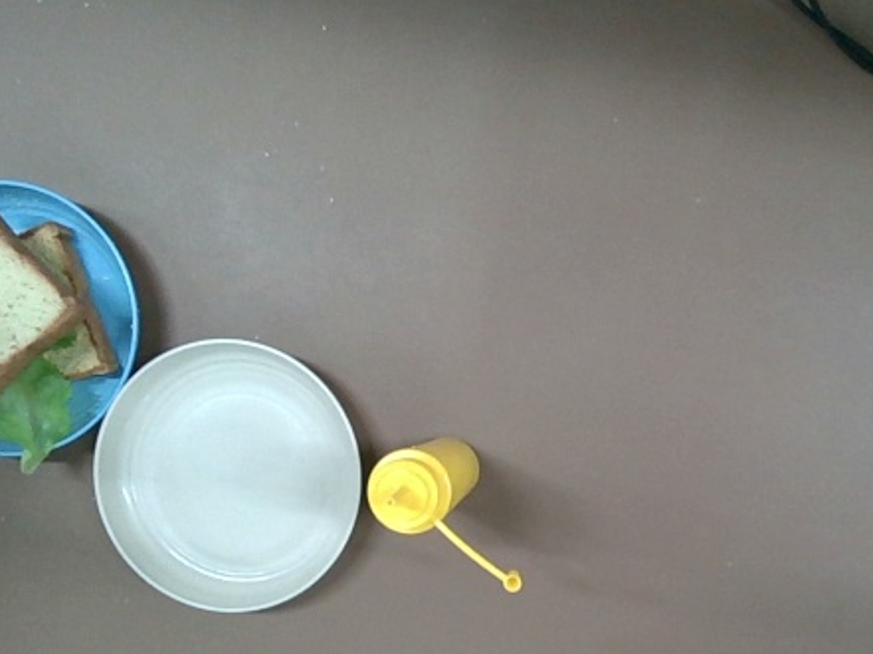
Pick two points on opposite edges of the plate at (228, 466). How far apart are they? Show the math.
Physical span ≈ 19.8 cm
Edge pixels: (228, 339), (228, 611)
Span in pixels = 611 - 339 = 272 px
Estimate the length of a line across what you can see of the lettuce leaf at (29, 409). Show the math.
Physical span ≈ 5.0 cm
Edge pixels: (10, 387), (59, 441)
Span in pixels = √((59 - 10)² + (441 - 387)²) = 73 px
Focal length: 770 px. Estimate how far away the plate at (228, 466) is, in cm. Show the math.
Distance = focal length · physical span / span in pixels = 770 · 19.8 / 272 = 56.1 cm
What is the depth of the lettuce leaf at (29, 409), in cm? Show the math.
Distance = focal length · physical span / span in pixels = 770 · 5.0 / 73 = 52.7 cm
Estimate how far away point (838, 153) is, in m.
0.536
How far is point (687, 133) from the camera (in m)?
0.541
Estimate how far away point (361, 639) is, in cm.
57.6
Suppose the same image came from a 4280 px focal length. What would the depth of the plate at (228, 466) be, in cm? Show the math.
Distance = focal length · physical span / span in pixels = 4280 · 19.8 / 272 = 311.6 cm
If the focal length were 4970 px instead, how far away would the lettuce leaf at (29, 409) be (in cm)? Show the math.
Distance = focal length · physical span / span in pixels = 4970 · 5.0 / 73 = 340.4 cm
